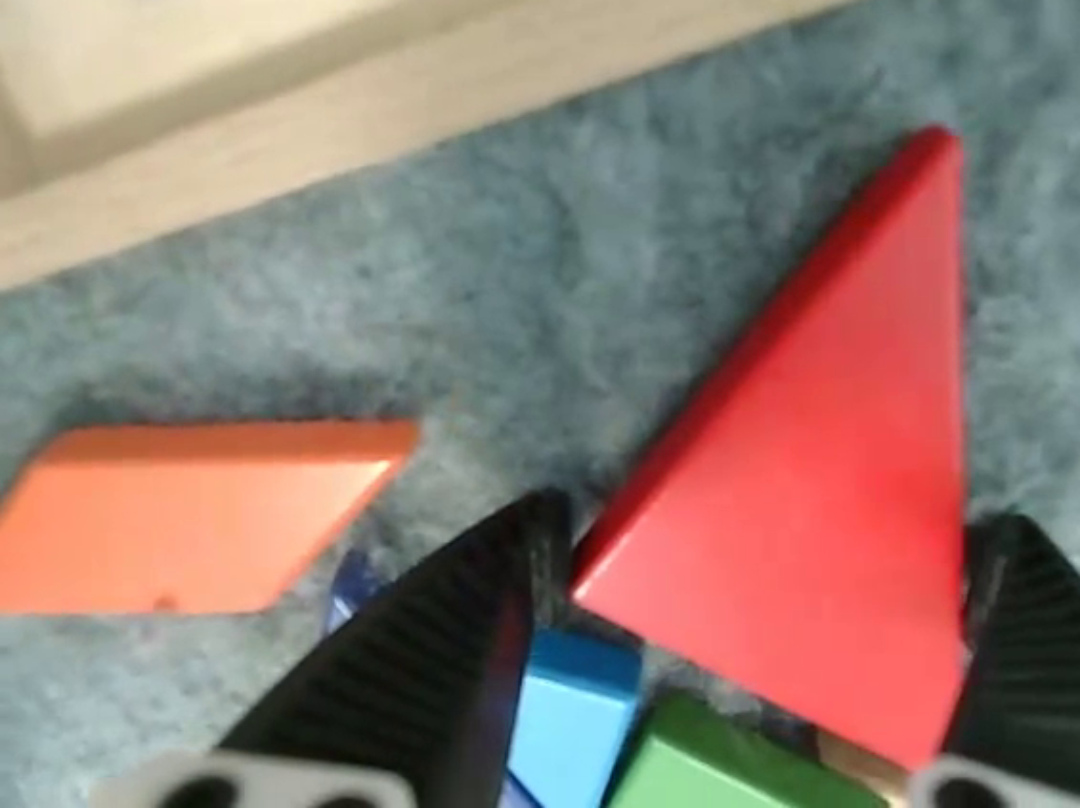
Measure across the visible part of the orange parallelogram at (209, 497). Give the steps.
True span ≈ 2.6 cm
Edges: (208, 423), (211, 612)
Apparent span = √((211 − 208)² + (612 − 423)²) = 189 px
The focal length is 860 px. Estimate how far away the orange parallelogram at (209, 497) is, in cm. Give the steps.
Distance from the camera = focal length × true span ÷ apparent span = 860 × 2.6 ÷ 189 = 11.8 cm
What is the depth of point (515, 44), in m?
0.083
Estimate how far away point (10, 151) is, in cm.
9.2
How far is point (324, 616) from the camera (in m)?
0.127
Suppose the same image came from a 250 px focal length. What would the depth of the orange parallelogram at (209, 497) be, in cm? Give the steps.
Distance from the camera = focal length × true span ÷ apparent span = 250 × 2.6 ÷ 189 = 3.4 cm
